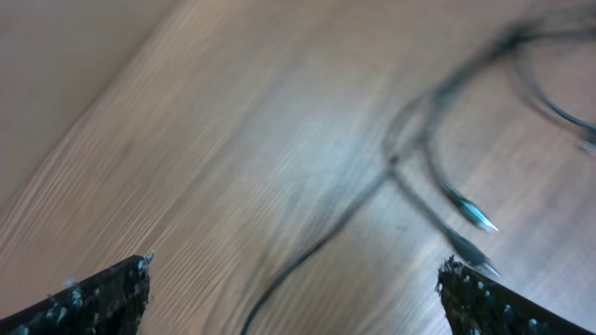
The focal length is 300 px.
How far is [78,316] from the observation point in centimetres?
6.5

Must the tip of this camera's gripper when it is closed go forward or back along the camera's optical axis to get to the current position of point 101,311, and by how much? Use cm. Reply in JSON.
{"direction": "back", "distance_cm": 2.3}

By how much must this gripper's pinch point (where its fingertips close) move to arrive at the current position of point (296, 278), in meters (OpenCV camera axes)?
(-0.001, 0.070, 0.187)

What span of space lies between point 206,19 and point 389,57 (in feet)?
0.69

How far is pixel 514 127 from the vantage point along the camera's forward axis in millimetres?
275

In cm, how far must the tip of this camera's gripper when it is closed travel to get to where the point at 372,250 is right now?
19.7

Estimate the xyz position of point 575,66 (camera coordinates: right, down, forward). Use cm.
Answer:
(25.4, -9.3, 27.6)

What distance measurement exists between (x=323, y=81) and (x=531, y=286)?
0.855ft

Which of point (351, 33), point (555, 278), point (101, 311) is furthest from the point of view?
point (351, 33)

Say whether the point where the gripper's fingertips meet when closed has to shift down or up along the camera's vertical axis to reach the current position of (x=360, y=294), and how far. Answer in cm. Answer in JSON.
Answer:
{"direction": "down", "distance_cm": 8.0}

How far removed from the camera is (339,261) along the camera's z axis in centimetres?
27.9

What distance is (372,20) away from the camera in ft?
1.03

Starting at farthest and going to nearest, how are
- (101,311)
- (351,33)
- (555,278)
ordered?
(351,33) > (555,278) > (101,311)

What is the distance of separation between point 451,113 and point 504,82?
5.8 centimetres

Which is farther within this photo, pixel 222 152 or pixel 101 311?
pixel 222 152

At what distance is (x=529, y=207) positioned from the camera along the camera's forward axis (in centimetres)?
26.2

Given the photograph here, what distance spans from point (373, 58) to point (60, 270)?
399 mm

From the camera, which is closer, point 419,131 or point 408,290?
point 408,290

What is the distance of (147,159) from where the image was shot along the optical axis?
32.6 centimetres

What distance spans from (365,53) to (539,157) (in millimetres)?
187

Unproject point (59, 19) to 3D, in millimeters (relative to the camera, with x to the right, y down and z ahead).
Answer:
(-221, -138, 276)

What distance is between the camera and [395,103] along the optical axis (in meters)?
0.29

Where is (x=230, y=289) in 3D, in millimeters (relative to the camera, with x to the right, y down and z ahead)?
(-66, 117, 289)

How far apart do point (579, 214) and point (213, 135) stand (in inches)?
13.52

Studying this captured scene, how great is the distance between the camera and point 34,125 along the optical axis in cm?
31.7

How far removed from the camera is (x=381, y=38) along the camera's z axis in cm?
30.9
